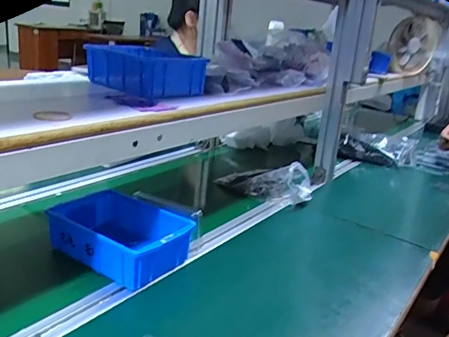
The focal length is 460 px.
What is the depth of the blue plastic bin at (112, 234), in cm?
71.2
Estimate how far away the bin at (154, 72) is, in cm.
80.1
